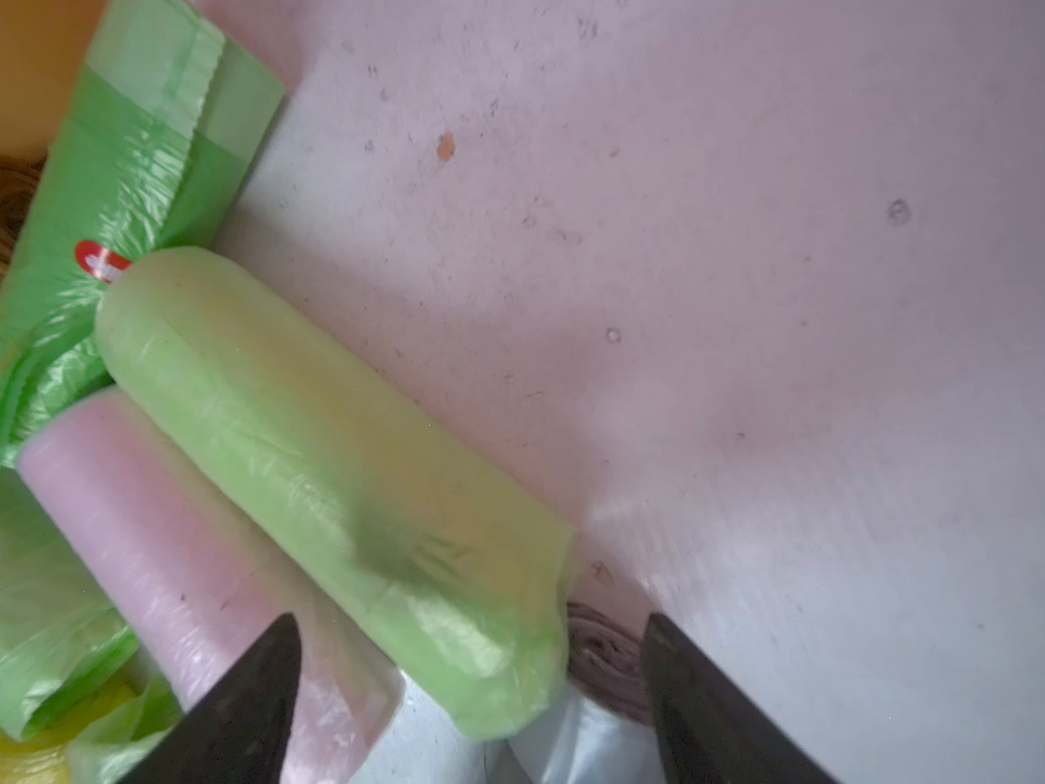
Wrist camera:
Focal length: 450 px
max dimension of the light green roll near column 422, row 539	154 mm
